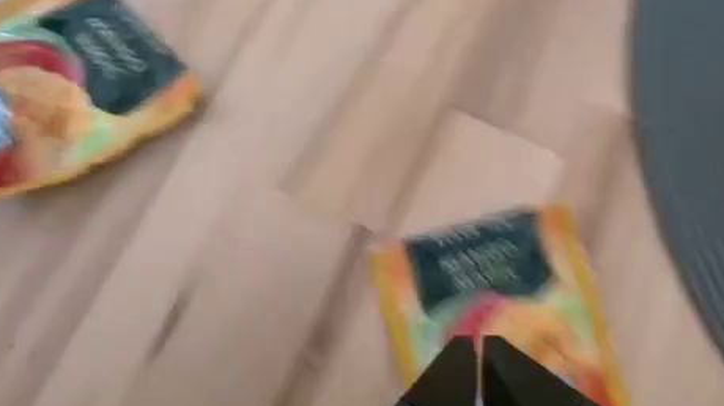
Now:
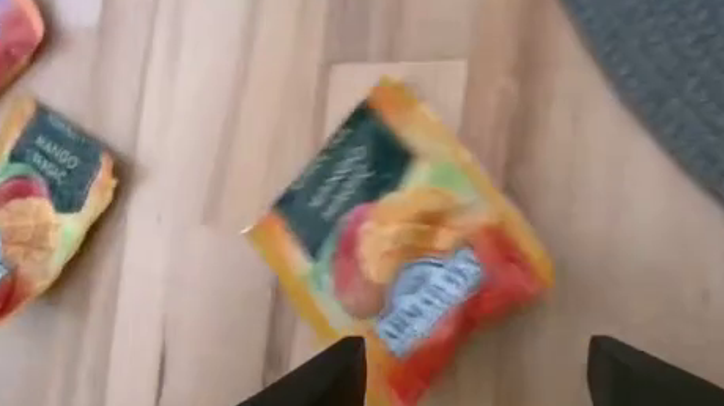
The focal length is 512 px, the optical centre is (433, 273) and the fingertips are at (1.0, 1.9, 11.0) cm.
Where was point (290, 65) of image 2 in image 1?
[412, 91]
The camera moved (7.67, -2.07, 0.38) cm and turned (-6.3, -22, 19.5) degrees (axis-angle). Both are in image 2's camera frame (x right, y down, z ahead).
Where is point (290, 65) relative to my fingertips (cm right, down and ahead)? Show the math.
Same point in image 1: (412, 91)
Lens distortion: small
With the camera's turn undone = (412, 91) rotated by (6.3, 22, -19.5) degrees = (538, 1)
Shift in x = 538 − 290 = 248 px
Pixels from centre = 538 − 433 = 105 px
Depth = (focal length × move right − pixels from centre × move ahead) / shift = (512 × 7.67 − 105 × 0.38) / 248 = (3927.04 − 39.9) / 248 = 3887.14 / 248 = 15.7 cm
Right of the camera = (x − centre x) × depth / focal length = (290 − 433) × 15.7 / 512 = -4.4 cm
Down from the camera = (y − centre y) × depth / focal length = (65 − 273) × 15.7 / 512 = -6.4 cm
From the fingertips = (right, down, depth) − fingertips = (-4.4, -6.4, 15.7) − (1.0, 1.9, 11.0) = (-5.4, -8.3, 4.7) cm
Would the fingertips close on that exact spot? no
